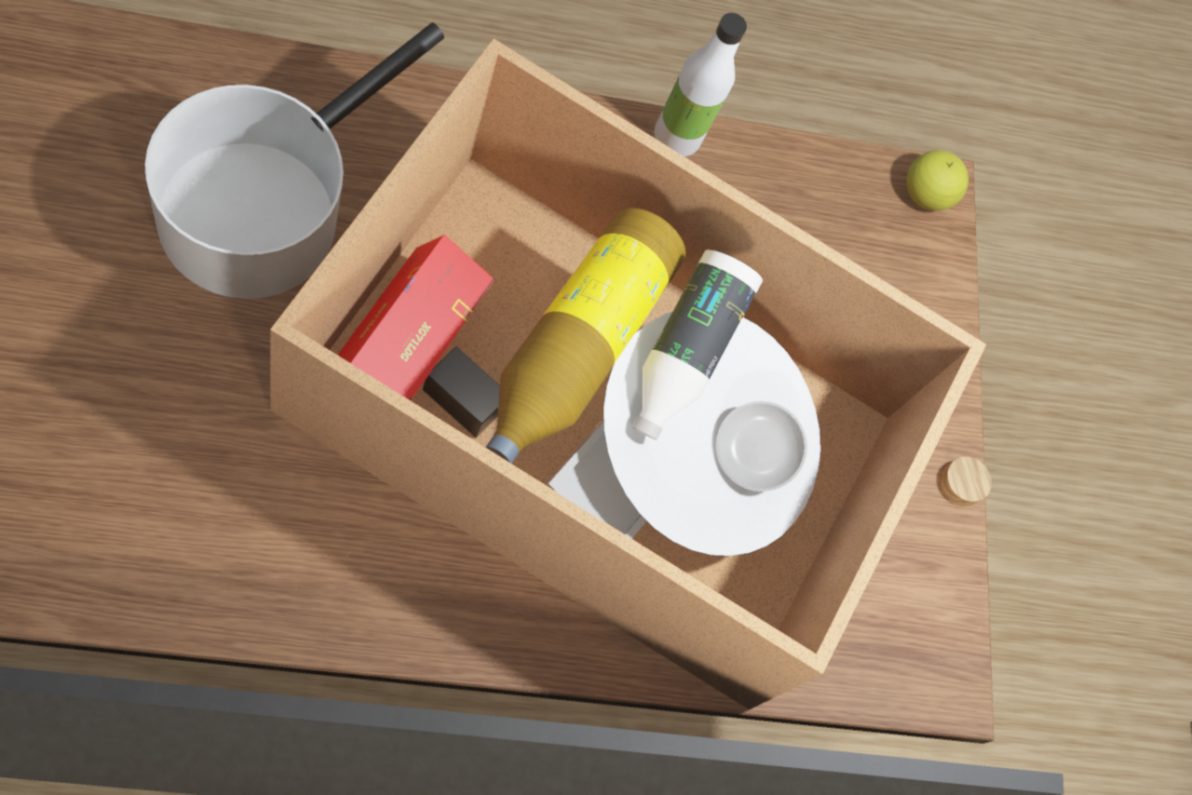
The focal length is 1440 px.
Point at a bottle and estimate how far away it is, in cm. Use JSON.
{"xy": [700, 88], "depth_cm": 162.0}
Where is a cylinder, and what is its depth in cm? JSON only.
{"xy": [966, 481], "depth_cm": 165.2}
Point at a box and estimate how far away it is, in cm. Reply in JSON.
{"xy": [417, 316], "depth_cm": 151.1}
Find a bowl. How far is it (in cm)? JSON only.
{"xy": [761, 446], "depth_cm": 154.3}
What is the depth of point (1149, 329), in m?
2.671
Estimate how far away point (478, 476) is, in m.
1.366
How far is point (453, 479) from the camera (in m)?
1.412
